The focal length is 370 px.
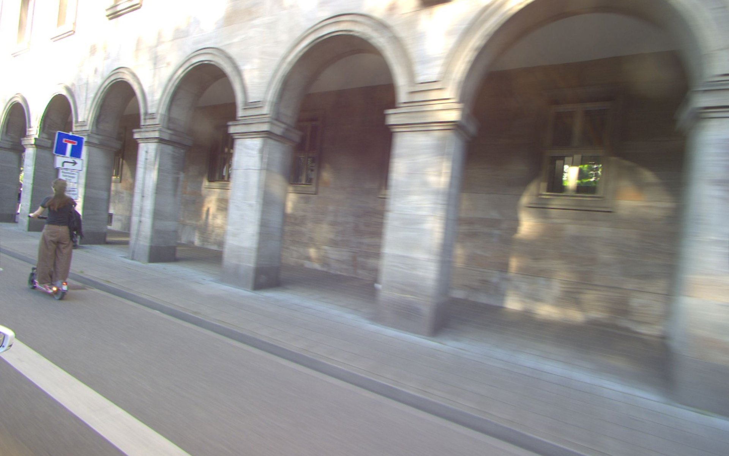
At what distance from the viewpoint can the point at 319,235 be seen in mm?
10735

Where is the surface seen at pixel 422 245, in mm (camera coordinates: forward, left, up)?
(5443, -825, -96)

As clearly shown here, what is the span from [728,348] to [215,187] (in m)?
13.3

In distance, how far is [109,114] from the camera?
11059mm

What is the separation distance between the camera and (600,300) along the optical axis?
7.20 meters

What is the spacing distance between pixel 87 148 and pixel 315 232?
6.93 m

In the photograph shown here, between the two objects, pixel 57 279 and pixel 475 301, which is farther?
pixel 475 301

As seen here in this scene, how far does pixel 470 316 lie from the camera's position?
683cm

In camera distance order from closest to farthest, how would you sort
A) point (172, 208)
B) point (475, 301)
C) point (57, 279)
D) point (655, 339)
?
point (57, 279)
point (655, 339)
point (475, 301)
point (172, 208)

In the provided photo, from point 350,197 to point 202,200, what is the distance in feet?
21.0

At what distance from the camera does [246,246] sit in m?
7.31

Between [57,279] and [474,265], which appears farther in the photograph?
[474,265]

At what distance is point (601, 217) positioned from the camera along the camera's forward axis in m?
7.27

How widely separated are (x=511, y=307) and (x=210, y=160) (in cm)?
1098

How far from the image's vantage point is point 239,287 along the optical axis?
733cm

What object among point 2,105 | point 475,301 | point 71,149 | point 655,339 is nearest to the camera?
point 655,339

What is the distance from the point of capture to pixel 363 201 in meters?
10.0

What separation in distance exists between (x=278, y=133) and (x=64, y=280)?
4.13 m

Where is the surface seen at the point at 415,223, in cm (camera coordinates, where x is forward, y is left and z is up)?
(551, -73, 21)

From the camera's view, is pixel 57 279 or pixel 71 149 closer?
pixel 57 279

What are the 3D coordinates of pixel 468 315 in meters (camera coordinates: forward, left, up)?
(7.04, -1.92, -1.39)

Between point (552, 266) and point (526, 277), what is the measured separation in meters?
0.56

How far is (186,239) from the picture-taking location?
13914 millimetres
